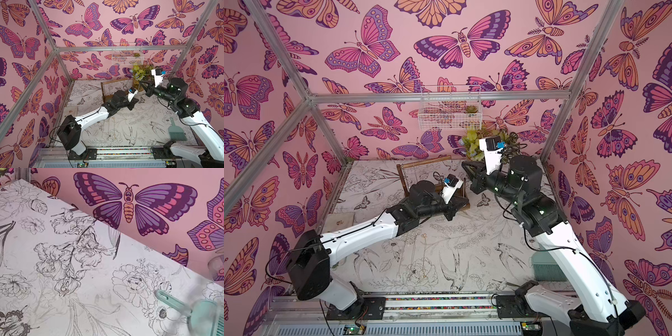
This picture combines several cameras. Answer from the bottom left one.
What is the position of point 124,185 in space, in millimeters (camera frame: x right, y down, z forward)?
(30, -160, 605)

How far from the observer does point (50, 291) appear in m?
0.428

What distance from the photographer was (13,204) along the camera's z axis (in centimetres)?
58.8

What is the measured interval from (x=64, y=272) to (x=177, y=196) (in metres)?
0.312

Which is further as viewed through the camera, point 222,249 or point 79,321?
point 222,249

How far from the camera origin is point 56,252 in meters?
0.504

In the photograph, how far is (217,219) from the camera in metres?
0.545

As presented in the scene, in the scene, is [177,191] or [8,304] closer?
[8,304]

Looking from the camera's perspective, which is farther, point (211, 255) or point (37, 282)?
point (211, 255)

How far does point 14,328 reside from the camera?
358 mm

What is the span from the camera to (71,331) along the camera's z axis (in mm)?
380

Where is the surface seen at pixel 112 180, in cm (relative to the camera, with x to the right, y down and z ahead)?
(-0.1, -17.3, 61.4)

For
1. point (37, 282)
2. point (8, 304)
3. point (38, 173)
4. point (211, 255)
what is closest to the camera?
point (8, 304)

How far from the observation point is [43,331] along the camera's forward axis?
0.367m

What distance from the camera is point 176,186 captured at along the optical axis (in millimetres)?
550

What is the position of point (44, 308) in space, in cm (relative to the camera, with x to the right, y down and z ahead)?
(-12.2, 9.5, 39.8)

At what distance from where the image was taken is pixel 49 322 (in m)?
0.382

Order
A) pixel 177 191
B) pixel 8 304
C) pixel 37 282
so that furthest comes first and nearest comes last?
pixel 177 191, pixel 37 282, pixel 8 304

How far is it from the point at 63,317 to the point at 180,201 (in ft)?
1.211

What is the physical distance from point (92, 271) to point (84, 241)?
0.091 meters

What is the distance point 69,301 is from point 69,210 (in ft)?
0.945

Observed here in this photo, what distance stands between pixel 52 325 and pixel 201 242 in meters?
0.408

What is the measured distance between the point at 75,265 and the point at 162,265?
214mm
